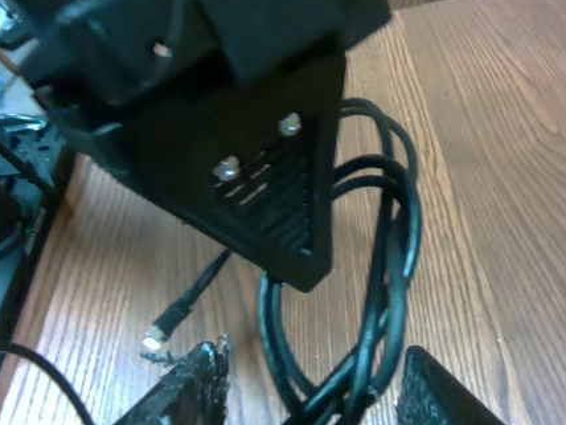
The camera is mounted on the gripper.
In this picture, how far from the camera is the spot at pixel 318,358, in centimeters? approx. 30.7 cm
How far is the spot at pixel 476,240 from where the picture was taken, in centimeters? approx. 34.5 cm
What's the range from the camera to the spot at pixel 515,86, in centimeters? approx. 44.7 cm
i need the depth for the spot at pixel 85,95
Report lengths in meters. approx. 0.089 m
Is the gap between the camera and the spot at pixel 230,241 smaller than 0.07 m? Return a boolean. false
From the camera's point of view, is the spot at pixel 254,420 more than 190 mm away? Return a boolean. true
